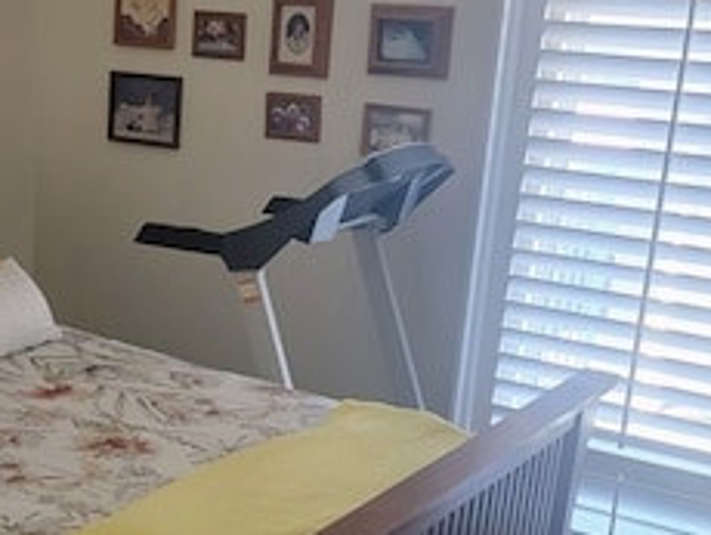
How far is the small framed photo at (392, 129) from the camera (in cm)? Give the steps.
Endpoints: (361, 128), (431, 128)
Physical size ~ 18.6 cm
Size in the image = 431 - 361 = 70 px
Focal length ~ 1300 px
Depth = focal length * physical size / size in the image = 1300 * 18.6 / 70 = 345.4 cm
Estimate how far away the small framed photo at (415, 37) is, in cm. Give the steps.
Endpoints: (368, 42), (452, 42)
Physical size ~ 21.9 cm
Size in the image = 452 - 368 = 84 px
Depth = focal length * physical size / size in the image = 1300 * 21.9 / 84 = 338.9 cm
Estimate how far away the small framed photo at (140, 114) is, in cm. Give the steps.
Endpoints: (144, 72), (144, 146)
Physical size ~ 22.4 cm
Size in the image = 146 - 72 = 74 px
Depth = focal length * physical size / size in the image = 1300 * 22.4 / 74 = 393.5 cm
